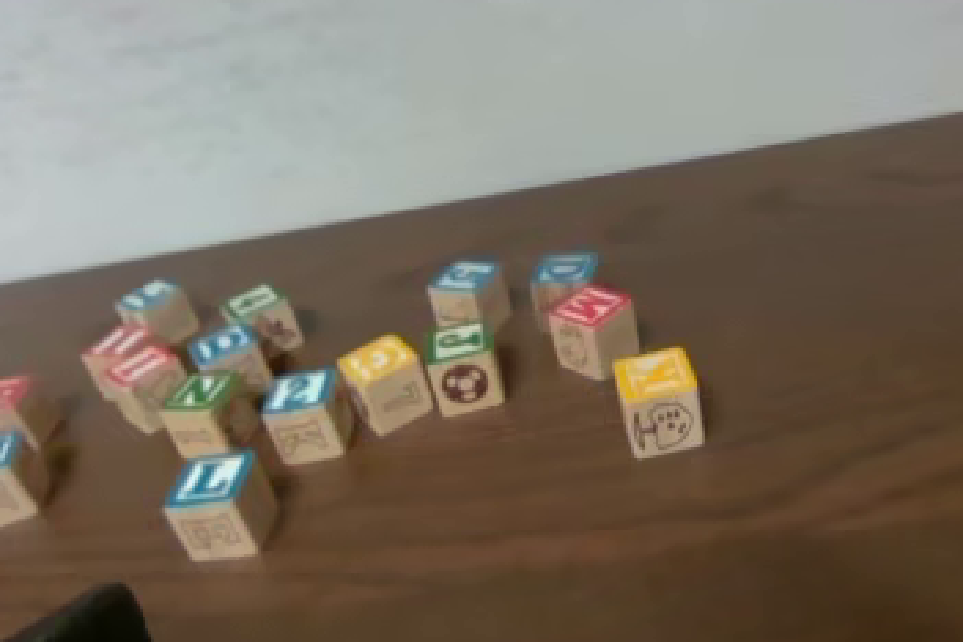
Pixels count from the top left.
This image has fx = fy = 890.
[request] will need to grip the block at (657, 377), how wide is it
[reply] 0.031m
